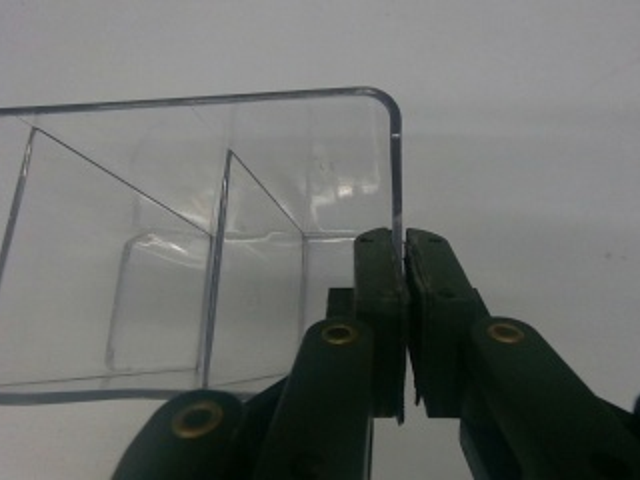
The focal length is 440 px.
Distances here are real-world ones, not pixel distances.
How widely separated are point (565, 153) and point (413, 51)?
8.3 cm

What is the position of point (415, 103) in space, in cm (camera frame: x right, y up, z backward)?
(4.3, 6.2, -19.2)

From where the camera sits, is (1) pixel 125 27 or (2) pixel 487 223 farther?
(1) pixel 125 27

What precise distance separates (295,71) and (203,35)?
5.6 centimetres

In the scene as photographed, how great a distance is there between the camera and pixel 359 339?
0.070 m

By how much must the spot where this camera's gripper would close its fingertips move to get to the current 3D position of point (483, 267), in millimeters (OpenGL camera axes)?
(46, -4, -57)

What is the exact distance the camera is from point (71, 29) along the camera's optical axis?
0.248m

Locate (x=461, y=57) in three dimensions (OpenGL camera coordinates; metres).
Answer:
(0.065, 0.084, -0.193)

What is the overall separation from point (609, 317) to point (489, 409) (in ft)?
0.405

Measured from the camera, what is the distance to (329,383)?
6.1 cm

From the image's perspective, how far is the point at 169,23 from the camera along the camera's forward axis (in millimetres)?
234

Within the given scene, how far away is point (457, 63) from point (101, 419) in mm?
216

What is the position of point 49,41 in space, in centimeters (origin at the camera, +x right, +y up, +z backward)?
(-14.7, 10.8, -24.9)

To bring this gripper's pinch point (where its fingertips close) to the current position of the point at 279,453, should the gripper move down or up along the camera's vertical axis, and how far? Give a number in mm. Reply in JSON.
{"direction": "down", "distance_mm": 18}

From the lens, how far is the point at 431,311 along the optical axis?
0.075 m

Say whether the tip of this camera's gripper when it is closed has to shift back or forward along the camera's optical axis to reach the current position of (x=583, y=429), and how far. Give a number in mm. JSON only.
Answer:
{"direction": "back", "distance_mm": 61}

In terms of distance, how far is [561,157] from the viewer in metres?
0.172

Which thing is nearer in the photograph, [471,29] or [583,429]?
[583,429]

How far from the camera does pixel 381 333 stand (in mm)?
77

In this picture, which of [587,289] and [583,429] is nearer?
[583,429]

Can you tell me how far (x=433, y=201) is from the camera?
7.04 inches

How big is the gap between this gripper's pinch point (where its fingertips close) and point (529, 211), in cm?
9.0

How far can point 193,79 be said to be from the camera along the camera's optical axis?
0.221 meters

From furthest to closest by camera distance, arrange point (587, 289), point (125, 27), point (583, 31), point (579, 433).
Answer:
point (125, 27) → point (583, 31) → point (587, 289) → point (579, 433)

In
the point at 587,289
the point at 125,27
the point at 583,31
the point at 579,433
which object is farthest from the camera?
the point at 125,27

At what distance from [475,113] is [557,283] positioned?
0.262ft

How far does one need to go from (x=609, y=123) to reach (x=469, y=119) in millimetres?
58
